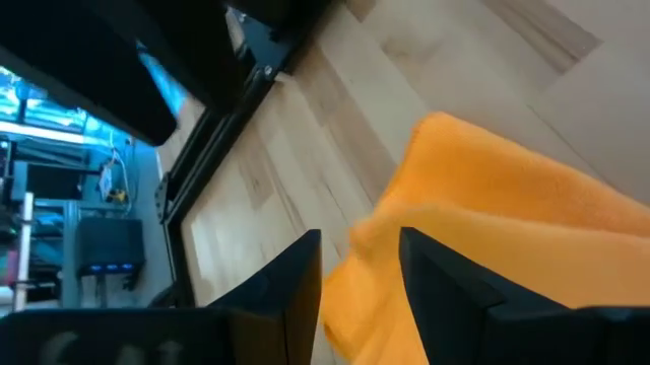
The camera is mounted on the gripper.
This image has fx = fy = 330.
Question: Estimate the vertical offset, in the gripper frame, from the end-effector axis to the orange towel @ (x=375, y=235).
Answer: down by 5.9 cm

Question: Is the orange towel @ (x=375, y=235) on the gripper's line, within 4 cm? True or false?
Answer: false

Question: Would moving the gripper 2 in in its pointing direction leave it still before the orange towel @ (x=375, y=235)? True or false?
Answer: true

